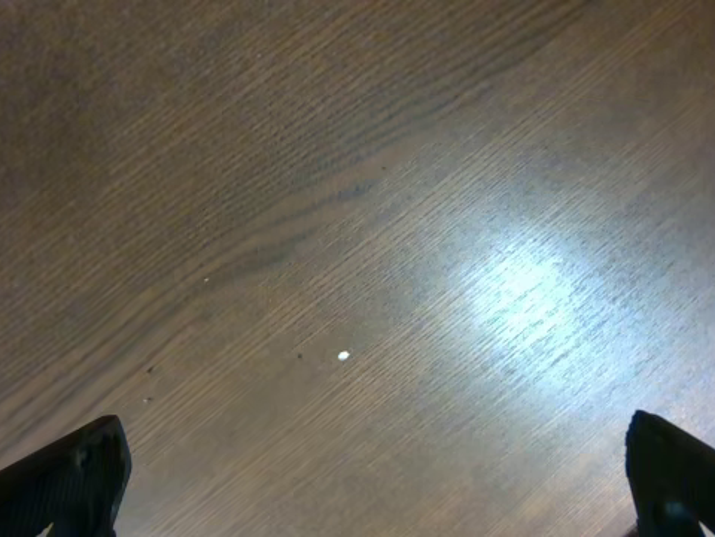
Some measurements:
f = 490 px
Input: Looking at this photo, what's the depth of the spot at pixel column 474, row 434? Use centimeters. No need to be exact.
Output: The camera is 28 cm from the spot at pixel column 474, row 434.
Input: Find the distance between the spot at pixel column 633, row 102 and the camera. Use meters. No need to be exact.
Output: Looks like 0.26 m.
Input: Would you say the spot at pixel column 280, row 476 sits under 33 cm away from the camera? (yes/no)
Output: Yes
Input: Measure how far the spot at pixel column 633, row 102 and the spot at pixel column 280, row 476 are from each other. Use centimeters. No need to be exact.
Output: Around 27 cm, point to point.
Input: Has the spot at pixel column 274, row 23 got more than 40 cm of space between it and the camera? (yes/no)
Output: No
